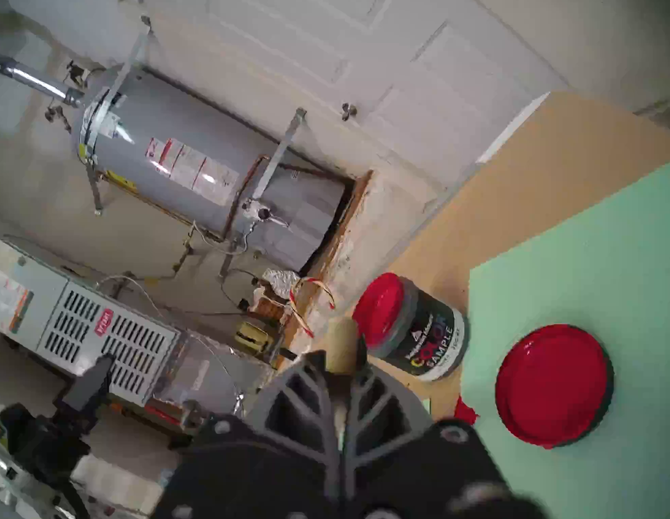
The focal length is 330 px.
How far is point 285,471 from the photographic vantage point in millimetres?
63

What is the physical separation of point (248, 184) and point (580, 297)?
160.8 centimetres

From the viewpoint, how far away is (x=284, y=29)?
1209 mm

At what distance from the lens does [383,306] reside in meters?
0.269

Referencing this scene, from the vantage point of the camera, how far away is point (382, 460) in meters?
0.069

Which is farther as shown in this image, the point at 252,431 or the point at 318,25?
the point at 318,25

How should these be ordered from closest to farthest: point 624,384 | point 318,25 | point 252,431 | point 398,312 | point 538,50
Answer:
point 252,431
point 624,384
point 398,312
point 538,50
point 318,25

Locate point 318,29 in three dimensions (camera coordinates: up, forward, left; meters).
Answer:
(0.840, 1.143, 0.059)

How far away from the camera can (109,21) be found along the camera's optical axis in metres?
1.416

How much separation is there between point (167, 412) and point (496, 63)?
6.683ft

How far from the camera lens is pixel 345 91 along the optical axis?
1.389 m

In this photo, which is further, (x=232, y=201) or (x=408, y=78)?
(x=232, y=201)

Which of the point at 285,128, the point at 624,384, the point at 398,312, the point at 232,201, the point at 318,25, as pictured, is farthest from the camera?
the point at 285,128

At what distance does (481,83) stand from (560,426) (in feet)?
3.913

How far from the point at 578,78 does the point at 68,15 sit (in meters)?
2.436

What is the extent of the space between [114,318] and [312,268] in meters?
1.004

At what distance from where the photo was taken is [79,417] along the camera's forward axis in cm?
33.0

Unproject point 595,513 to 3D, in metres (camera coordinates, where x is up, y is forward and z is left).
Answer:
(-0.120, 0.119, -0.124)

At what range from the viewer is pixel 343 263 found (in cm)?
163.8

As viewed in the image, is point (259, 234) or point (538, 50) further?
point (259, 234)

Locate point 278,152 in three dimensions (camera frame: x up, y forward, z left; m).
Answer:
(0.537, 1.630, 0.279)

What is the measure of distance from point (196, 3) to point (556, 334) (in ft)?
5.487

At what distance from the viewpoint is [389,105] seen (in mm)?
1358
